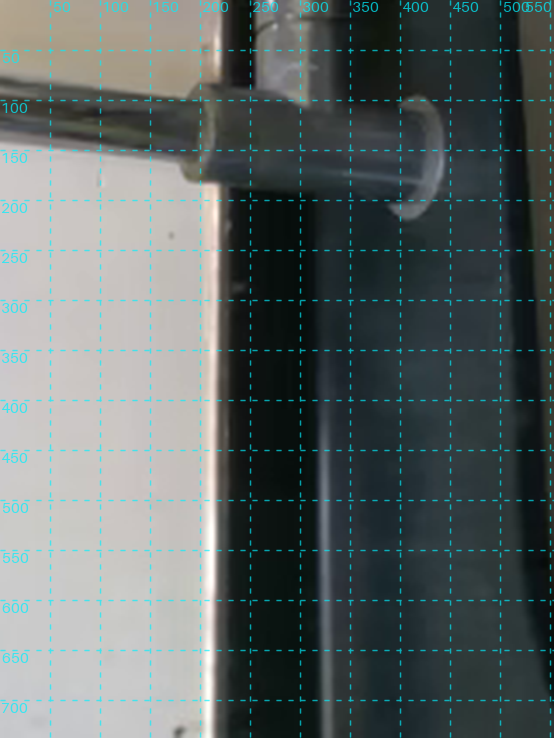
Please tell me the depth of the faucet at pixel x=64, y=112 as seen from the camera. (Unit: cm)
37.8 cm
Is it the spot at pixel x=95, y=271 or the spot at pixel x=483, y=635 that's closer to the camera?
the spot at pixel x=483, y=635
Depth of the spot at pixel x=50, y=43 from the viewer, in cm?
49.2 cm
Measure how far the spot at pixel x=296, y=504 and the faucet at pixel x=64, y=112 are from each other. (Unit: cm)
20.5 cm
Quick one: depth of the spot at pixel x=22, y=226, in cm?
47.4 cm
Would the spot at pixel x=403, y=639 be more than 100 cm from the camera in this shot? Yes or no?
no
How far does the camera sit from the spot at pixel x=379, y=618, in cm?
46.7 cm
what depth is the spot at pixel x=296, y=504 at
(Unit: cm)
50.3 cm
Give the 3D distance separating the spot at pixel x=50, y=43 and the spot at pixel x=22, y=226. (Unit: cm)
8.7 cm
